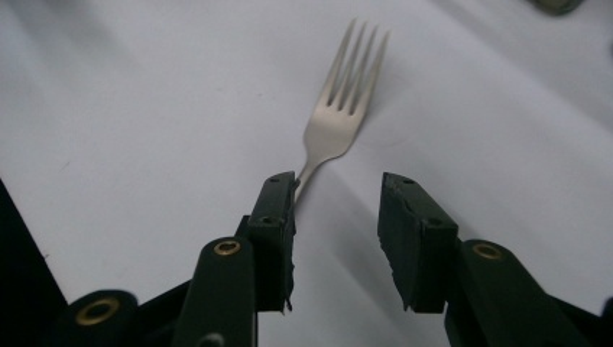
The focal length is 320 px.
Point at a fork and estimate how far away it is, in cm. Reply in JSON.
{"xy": [346, 97], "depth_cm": 15.5}
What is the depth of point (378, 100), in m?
0.15
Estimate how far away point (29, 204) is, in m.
0.16
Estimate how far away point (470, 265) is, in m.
0.06
